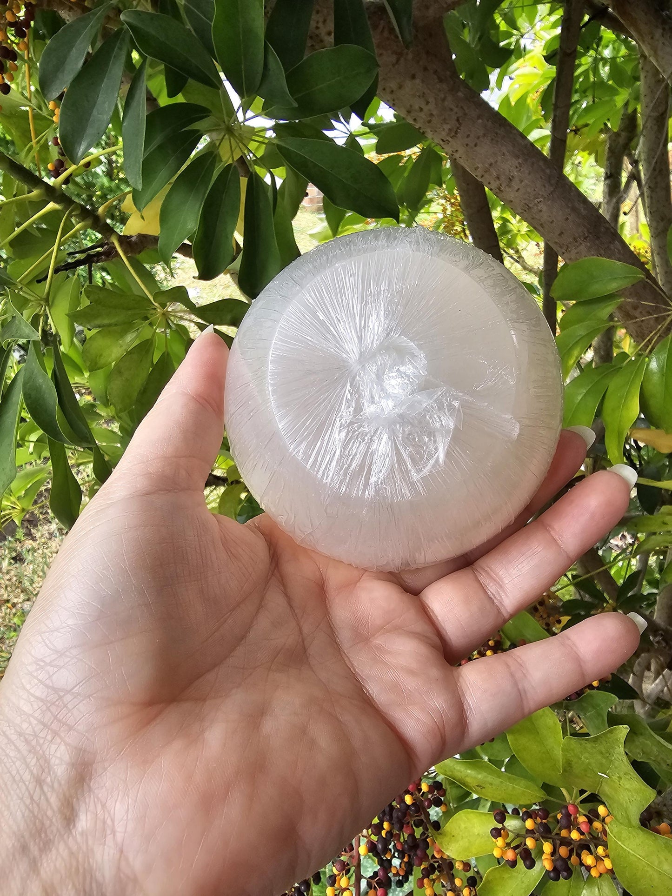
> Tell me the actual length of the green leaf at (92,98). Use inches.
About 3.8 inches
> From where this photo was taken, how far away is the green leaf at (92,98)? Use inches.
About 24.3 inches
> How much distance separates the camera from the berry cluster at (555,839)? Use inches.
About 25.8 inches
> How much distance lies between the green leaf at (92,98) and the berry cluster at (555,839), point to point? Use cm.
About 61.7 centimetres
